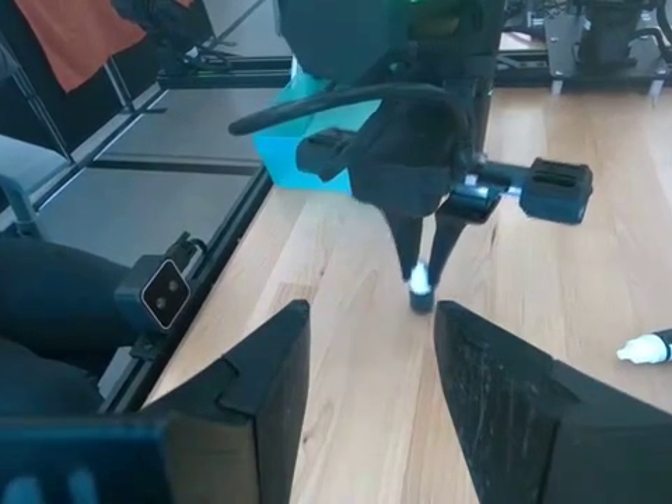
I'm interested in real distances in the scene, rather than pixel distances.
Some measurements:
Between pixel column 507, row 70 and pixel column 445, row 191, how far is it?
Answer:
About 0.449 m, straight-line.
Estimate the camera's range to pixel column 198, row 116.
Answer:
It's roughly 2.513 m from the lens.
distance from camera to pixel column 445, row 191?
Answer:
Roughly 0.212 m.
Check which of pixel column 230, row 287 and pixel column 107, row 392 is farther from the camera.
Answer:
I'd go with pixel column 230, row 287.
Please verify whether the lens is less than 1.4 m from pixel column 536, row 59. (Y/N)
Answer:
Y
How far off is pixel column 107, row 392 from pixel column 545, row 331?
Answer:
approx 0.323 m
Tell me the distance from the camera to pixel column 507, row 70.
Answer:
The depth is 0.575 m.
Please tell me the depth of pixel column 545, row 331 as seen from the camera.
Answer:
It's about 0.323 m away.
